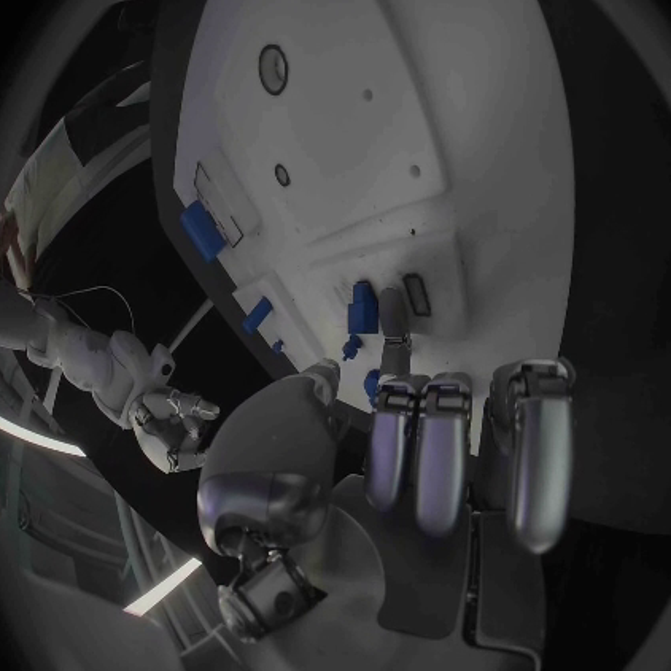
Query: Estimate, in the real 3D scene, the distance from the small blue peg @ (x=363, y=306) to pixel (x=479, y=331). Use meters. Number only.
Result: 0.069
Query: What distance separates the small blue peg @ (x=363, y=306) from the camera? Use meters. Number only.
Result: 0.126
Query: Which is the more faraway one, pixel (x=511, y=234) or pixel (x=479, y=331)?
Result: pixel (x=479, y=331)
